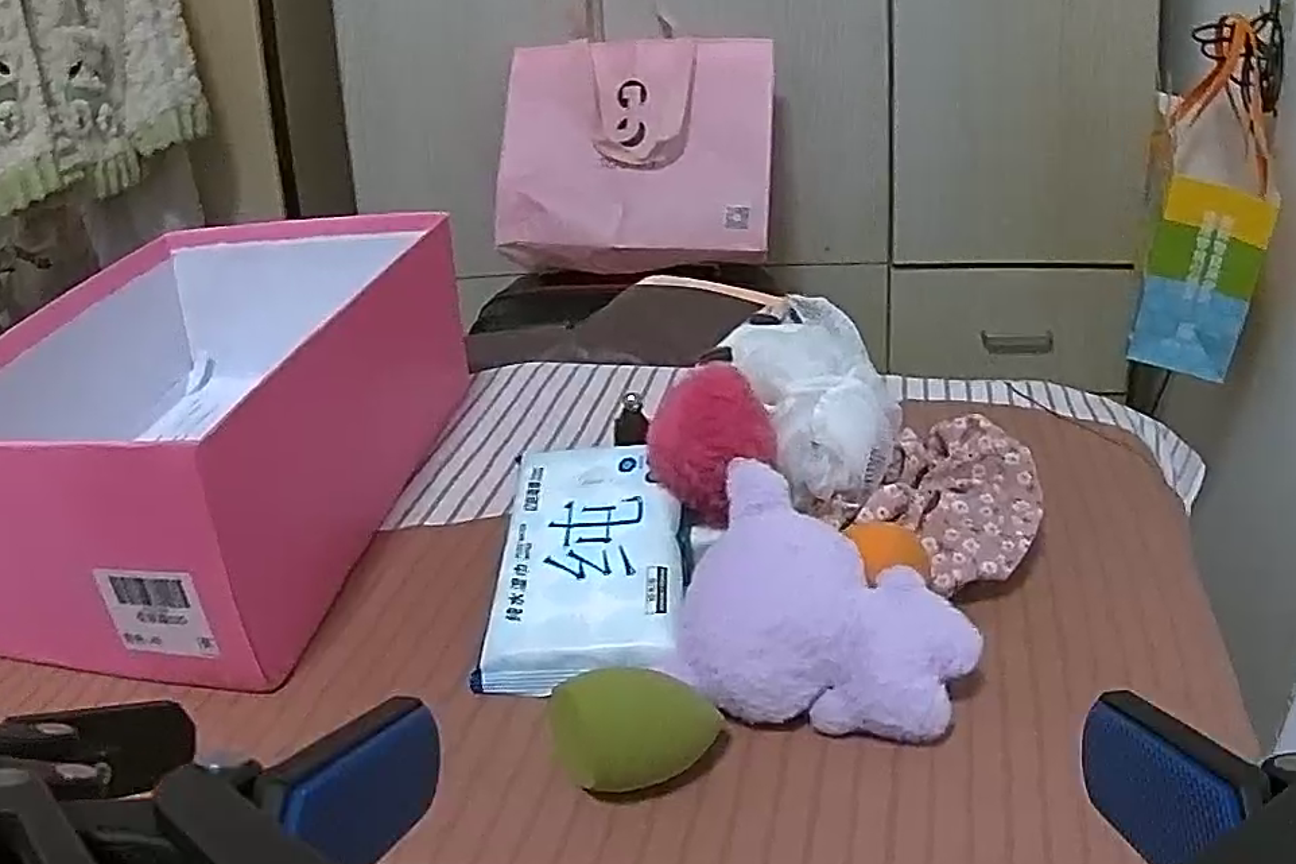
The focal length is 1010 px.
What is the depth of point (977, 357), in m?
1.363
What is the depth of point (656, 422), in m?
0.412
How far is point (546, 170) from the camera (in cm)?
111.0
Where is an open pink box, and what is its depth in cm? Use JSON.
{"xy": [206, 498], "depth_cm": 30.7}
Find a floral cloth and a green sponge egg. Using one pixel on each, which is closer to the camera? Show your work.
Floral cloth: at (967, 498), depth ≈ 41.8 cm
Green sponge egg: at (631, 729), depth ≈ 30.9 cm
Depths: 30.9 < 41.8
Closer: green sponge egg
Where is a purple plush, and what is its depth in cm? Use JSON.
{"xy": [813, 619], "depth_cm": 33.9}
